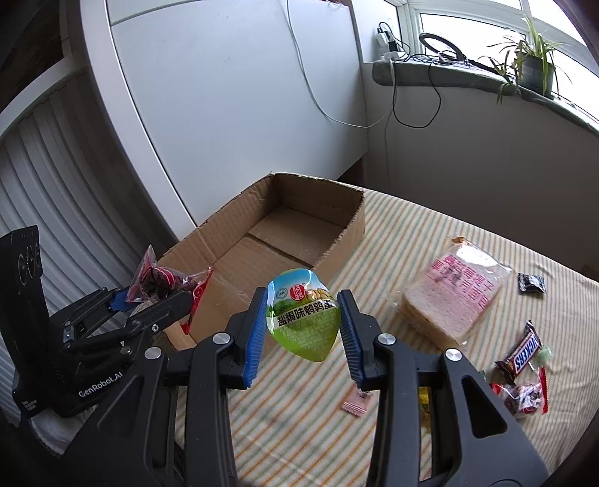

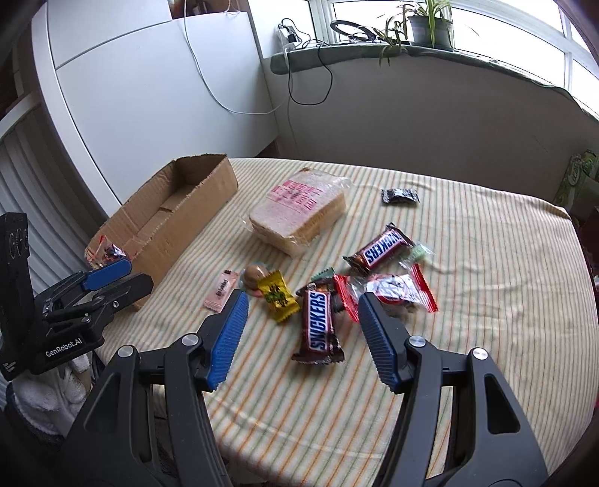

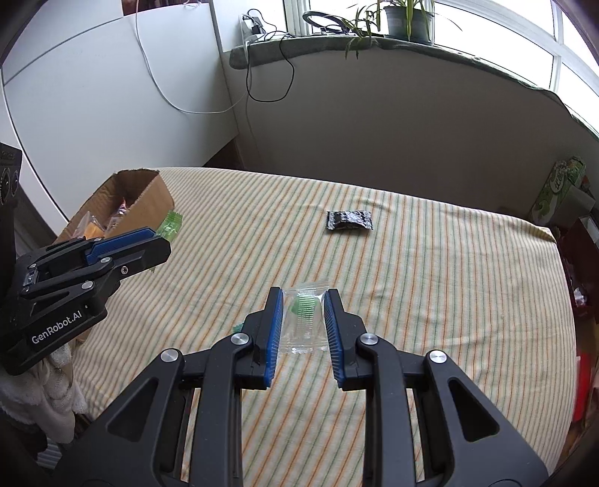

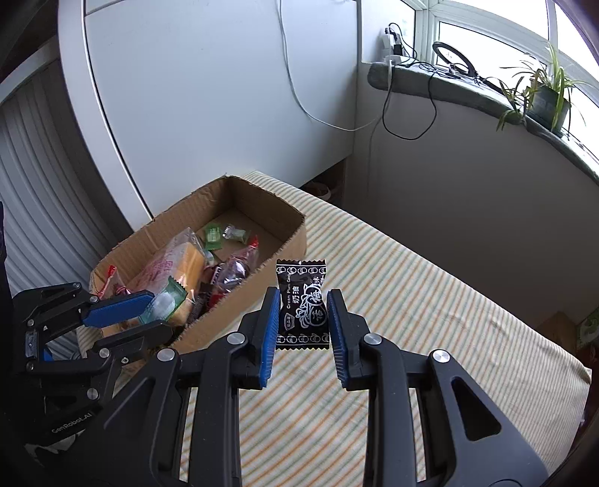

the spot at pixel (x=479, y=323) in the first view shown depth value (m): 0.180
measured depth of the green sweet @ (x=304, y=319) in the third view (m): 0.115
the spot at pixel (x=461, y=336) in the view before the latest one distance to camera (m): 0.159
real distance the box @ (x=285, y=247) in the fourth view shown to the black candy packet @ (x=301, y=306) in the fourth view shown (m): 0.117
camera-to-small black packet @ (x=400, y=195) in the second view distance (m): 0.284
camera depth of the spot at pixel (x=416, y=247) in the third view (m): 0.228
